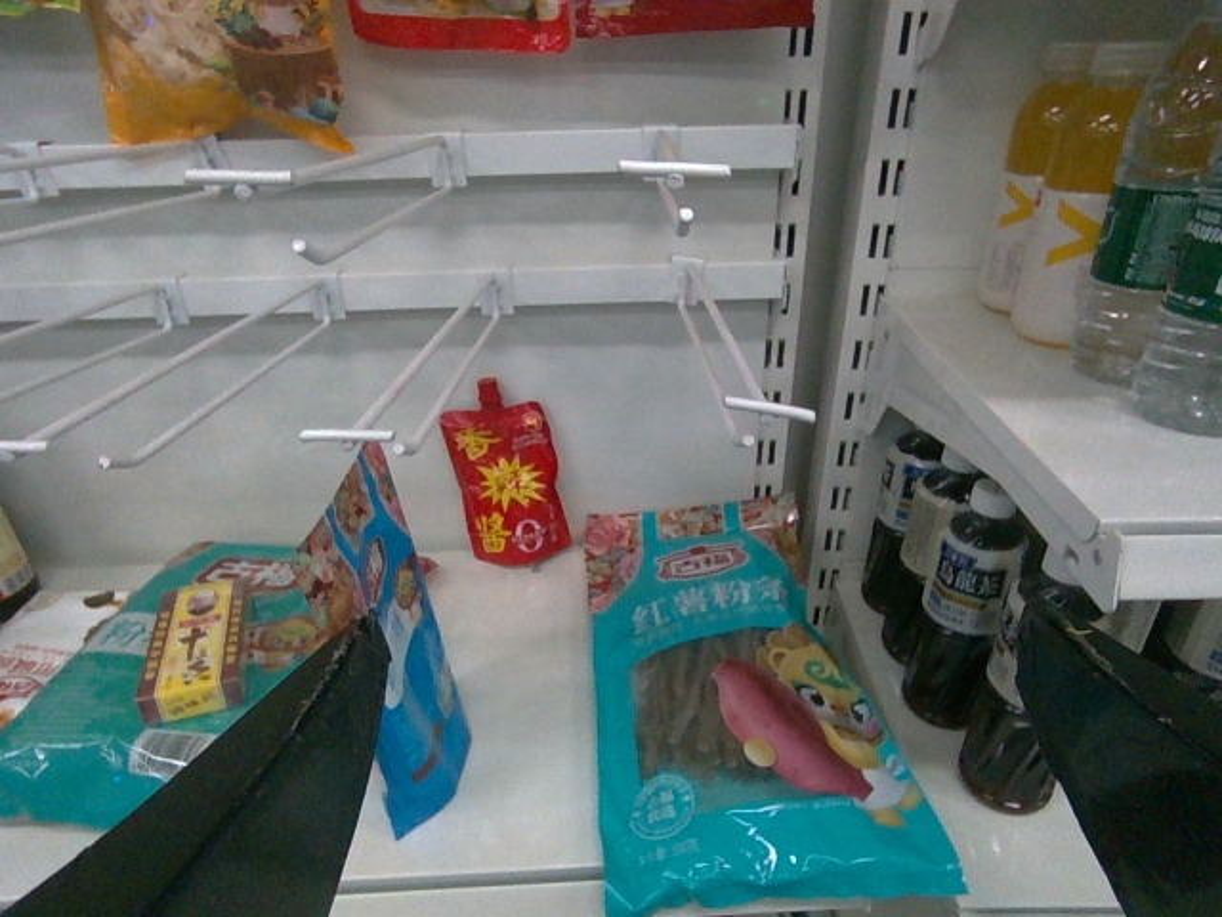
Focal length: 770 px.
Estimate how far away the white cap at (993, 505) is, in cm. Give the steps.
Physical size ≈ 3.2 cm
Edges: (973, 485), (1007, 519)
Size in pixels = √((1007 - 973)² + (519 - 485)²) = 48 px
Distance = focal length × physical size / size in pixels = 770 × 3.2 / 48 = 51.3 cm
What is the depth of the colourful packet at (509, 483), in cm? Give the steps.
Physical size ≈ 17.5 cm
Edges: (482, 379), (530, 562)
Size in pixels = √((530 - 482)² + (562 - 379)²) = 189 px
Distance = focal length × physical size / size in pixels = 770 × 17.5 / 189 = 71.3 cm
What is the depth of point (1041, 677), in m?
0.10
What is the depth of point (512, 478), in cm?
69.6
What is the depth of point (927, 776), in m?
0.58
